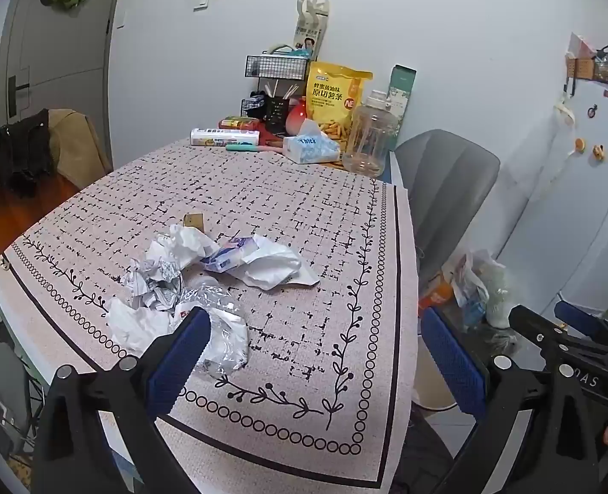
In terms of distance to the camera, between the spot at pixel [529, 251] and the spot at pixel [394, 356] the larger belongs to the spot at pixel [529, 251].
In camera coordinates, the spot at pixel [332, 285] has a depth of 13in.
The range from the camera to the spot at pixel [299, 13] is 27in.
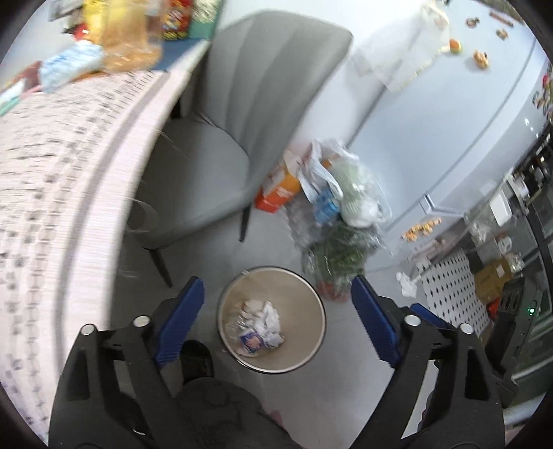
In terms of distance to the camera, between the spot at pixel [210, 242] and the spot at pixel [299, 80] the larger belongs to the spot at pixel [210, 242].
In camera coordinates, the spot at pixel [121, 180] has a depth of 5in.
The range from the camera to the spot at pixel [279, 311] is 24in.
